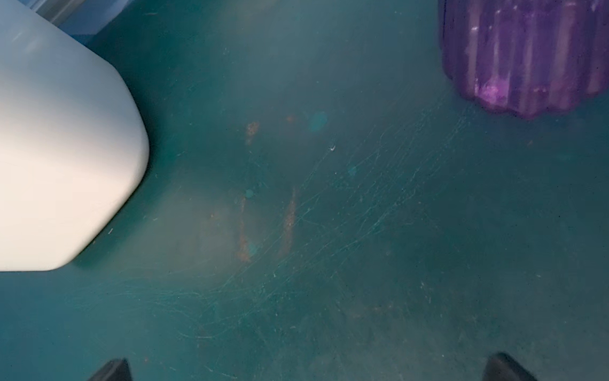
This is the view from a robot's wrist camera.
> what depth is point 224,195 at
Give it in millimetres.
334
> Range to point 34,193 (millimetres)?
307
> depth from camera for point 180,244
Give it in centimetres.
34.5
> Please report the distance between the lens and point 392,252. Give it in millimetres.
254
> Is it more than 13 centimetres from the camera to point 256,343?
yes
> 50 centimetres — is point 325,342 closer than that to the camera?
yes
